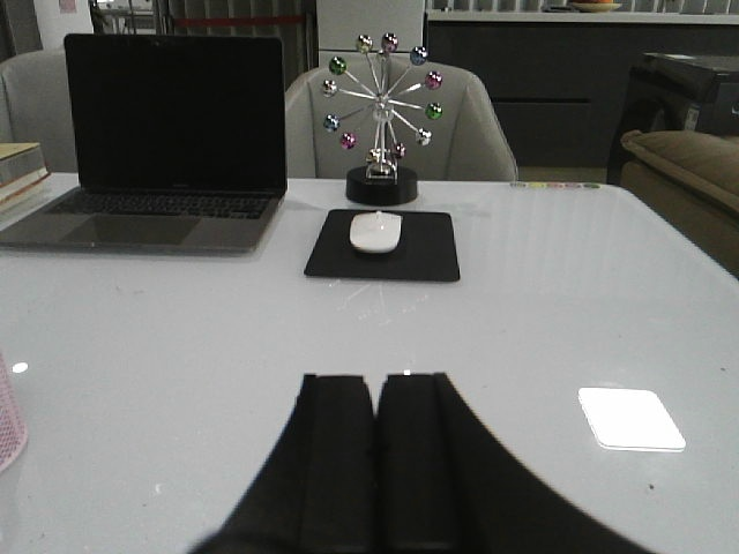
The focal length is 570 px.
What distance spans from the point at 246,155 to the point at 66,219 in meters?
0.245

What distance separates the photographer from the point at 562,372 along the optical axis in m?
0.446

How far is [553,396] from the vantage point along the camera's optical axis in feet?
1.372

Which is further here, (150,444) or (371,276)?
(371,276)

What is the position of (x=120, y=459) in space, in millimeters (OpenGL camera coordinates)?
(-154, -123, -359)

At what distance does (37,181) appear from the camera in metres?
0.813

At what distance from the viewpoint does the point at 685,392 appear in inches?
16.66

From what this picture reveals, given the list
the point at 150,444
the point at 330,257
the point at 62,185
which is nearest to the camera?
the point at 150,444

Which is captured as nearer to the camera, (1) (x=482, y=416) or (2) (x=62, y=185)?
(1) (x=482, y=416)

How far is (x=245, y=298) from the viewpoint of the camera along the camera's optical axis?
549 mm

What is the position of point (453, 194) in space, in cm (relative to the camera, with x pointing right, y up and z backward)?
(12.9, 10.3, -84.2)

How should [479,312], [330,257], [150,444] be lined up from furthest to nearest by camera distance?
[330,257], [479,312], [150,444]

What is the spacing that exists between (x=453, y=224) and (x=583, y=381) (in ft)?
1.088

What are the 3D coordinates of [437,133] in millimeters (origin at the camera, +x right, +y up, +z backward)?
(126, 231, -1009)

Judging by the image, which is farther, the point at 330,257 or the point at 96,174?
the point at 96,174

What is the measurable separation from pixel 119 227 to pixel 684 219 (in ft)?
4.043

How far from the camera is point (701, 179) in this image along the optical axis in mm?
1300

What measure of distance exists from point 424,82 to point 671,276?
0.387 meters

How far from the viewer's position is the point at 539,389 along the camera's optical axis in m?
0.425

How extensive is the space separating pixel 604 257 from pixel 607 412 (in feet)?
0.922

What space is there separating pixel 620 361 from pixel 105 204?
2.113 ft

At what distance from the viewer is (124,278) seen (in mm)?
584

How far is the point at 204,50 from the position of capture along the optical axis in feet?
2.532
